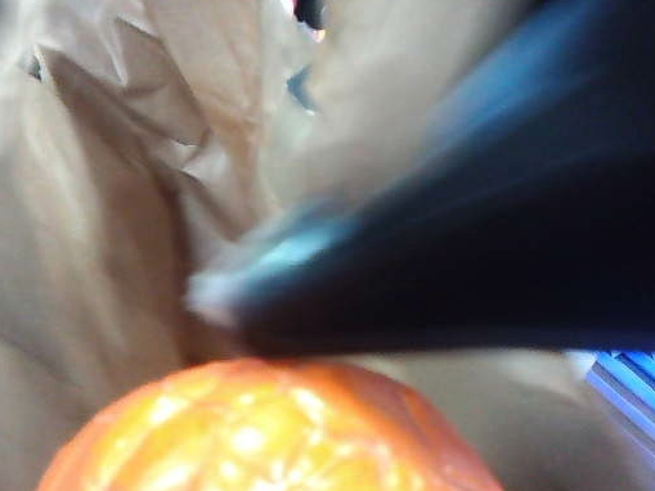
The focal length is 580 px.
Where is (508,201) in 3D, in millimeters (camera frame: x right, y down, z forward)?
(22, -5, 69)

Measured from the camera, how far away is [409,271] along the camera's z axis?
0.076 metres

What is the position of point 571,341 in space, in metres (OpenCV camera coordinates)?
(0.033, 0.013, 0.078)

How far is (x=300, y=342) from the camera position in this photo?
0.279 feet

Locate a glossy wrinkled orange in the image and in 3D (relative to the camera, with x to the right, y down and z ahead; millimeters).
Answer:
(272, 476), at (-6, 26, 66)

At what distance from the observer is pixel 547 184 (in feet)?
0.224

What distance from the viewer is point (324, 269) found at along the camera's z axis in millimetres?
79

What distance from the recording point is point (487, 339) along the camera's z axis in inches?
3.12

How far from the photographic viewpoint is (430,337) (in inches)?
3.16

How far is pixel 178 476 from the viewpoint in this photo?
0.217 ft

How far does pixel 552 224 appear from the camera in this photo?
0.070m
